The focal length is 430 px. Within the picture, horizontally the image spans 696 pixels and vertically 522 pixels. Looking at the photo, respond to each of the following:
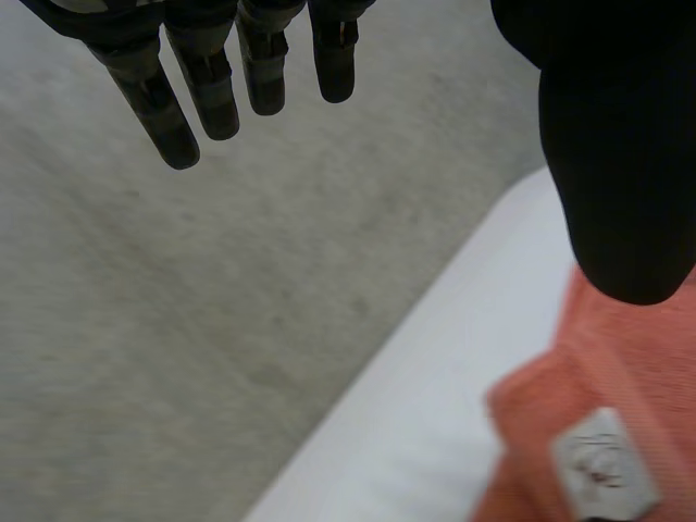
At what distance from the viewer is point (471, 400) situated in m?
0.37

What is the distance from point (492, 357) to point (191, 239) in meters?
0.44

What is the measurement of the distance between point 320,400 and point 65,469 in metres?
0.32

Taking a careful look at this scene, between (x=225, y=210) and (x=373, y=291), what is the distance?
270 mm

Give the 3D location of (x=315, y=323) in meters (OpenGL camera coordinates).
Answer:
(-0.051, -0.091, -0.660)

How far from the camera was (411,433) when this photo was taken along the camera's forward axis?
400 millimetres

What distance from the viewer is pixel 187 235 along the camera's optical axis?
61.8 centimetres

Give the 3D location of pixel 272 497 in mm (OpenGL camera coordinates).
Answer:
(-98, -297, -540)

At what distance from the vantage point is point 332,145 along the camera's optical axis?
0.76 meters

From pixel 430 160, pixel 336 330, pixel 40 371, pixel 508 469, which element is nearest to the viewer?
pixel 508 469

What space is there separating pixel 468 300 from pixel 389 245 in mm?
221

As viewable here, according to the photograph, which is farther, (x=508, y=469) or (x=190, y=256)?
(x=190, y=256)

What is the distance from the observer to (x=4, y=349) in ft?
1.64

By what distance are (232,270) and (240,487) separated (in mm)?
297

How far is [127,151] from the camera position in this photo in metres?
0.61

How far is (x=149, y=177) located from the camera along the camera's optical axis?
0.62 m

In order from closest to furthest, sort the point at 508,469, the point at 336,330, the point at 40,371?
the point at 508,469
the point at 40,371
the point at 336,330

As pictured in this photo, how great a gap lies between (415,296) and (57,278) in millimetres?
531

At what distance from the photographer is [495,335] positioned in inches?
16.81

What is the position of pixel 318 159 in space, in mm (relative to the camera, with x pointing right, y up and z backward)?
(-53, 182, -737)

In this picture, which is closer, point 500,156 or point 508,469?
point 508,469

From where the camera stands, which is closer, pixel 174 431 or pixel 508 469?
pixel 508 469

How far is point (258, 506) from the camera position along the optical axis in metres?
0.55
